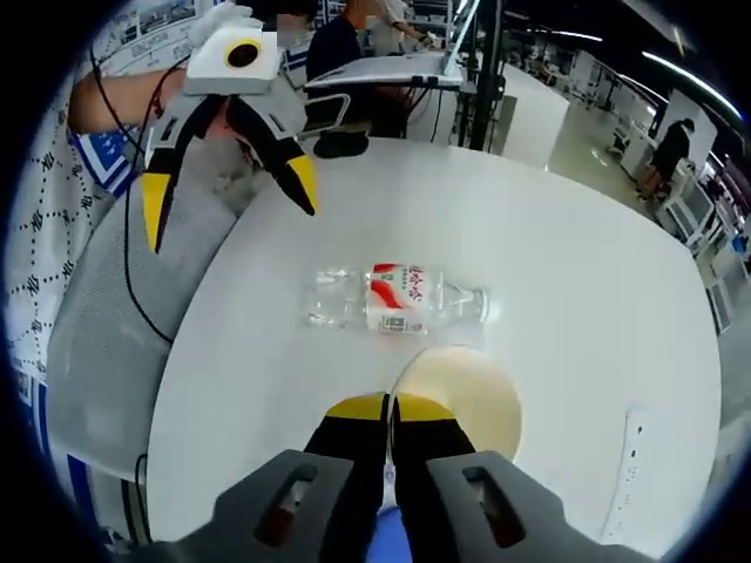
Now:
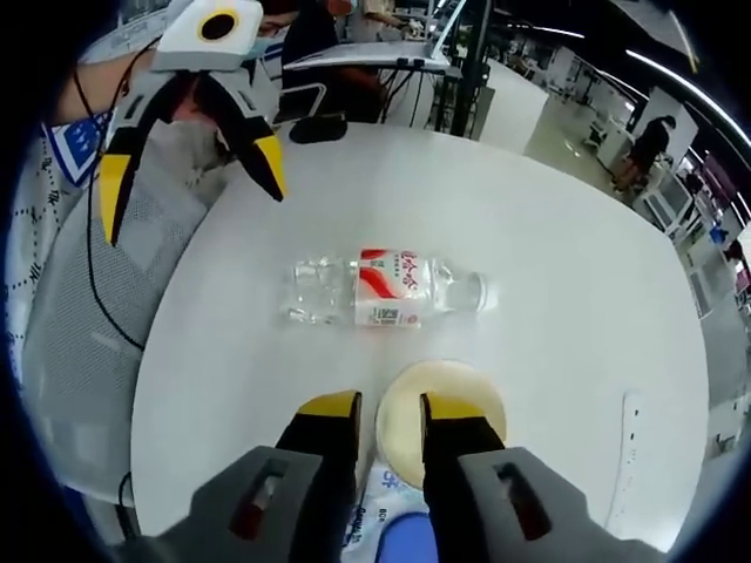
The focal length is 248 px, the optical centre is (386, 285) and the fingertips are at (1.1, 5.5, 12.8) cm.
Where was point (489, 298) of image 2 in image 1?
[492, 310]
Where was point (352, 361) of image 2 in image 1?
[364, 363]
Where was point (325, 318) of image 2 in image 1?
[341, 323]
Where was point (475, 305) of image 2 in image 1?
[479, 315]
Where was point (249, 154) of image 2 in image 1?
[282, 173]
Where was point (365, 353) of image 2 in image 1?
[376, 356]
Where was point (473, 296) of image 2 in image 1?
[477, 307]
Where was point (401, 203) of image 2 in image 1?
[418, 218]
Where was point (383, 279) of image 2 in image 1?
[391, 291]
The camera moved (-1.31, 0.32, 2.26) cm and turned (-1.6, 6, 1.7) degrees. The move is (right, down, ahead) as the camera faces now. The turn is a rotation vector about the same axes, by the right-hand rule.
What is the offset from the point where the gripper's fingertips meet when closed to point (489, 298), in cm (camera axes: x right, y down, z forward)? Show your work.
Same point in image 1: (492, 310)
Lens distortion: small
Corrected for the turn = (492, 310) rotated by (1.6, -6, -1.7) degrees = (463, 300)
Parallax in x = 463 - 489 = -26 px
Pixels from centre = 463 - 386 = 77 px
Depth = (focal length * move right - pixels from centre * move ahead) / parallax = (248 * (-1.31) - 77 * 2.26) / (-26) = (-324.88 - 174.02) / (-26) = -498.9 / (-26) = 19.2 cm
Right of the camera ≈ 8.5 cm
Down from the camera ≈ 1.1 cm
From the fingertips = (right, down, depth) - fingertips = (8.5, 1.1, 19.2) - (1.1, 5.5, 12.8) = (7.4, -4.4, 6.4) cm
If I closed now, would that point be between the fingertips? no
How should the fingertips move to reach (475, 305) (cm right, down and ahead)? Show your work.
Same point in image 1: (479, 315)
Lens distortion: small
Corrected for the turn = (479, 315) rotated by (1.6, -6, -1.7) degrees = (451, 305)
Parallax in x = 451 - 475 = -24 px
Pixels from centre = 451 - 386 = 65 px
Depth = (focal length * move right - pixels from centre * move ahead) / parallax = (248 * (-1.31) - 65 * 2.26) / (-24) = (-324.88 - 146.9) / (-24) = -471.78 / (-24) = 19.7 cm
Right of the camera ≈ 7.5 cm
Down from the camera ≈ 1.7 cm
From the fingertips = (right, down, depth) - fingertips = (7.5, 1.7, 19.7) - (1.1, 5.5, 12.8) = (6.4, -3.8, 6.9) cm
If I closed now, would that point be between the fingertips? no
